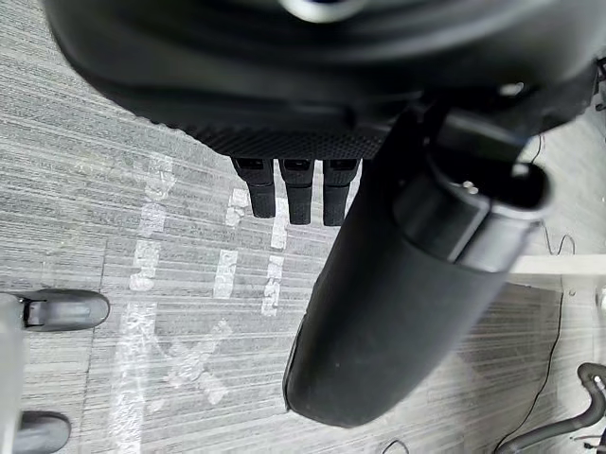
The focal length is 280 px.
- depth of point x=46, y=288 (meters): 0.453
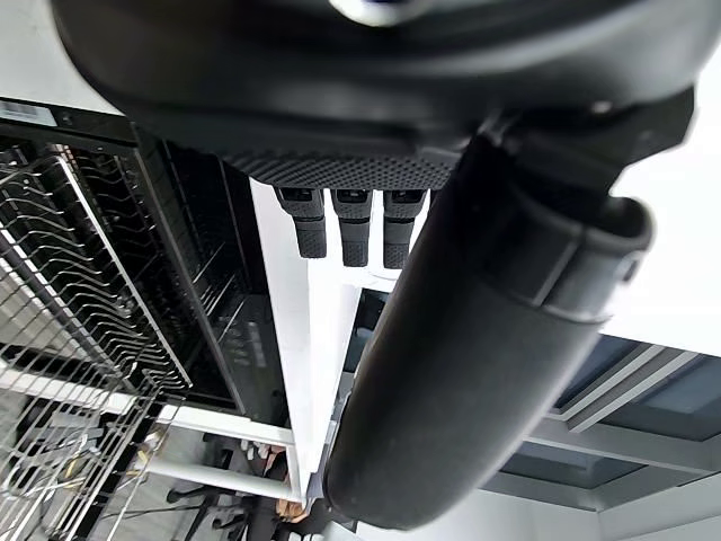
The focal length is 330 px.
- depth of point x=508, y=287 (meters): 0.043
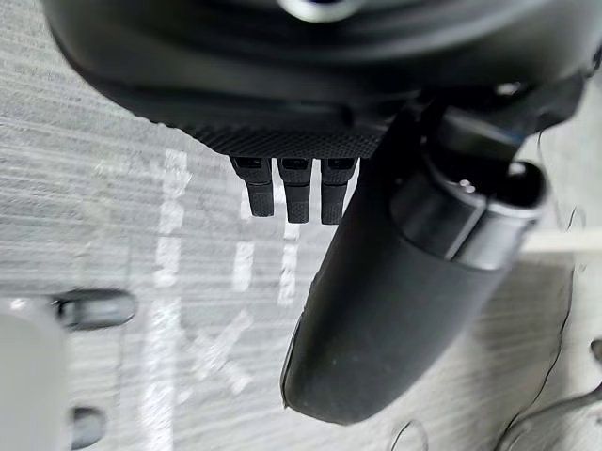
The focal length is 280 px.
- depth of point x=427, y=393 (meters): 0.985
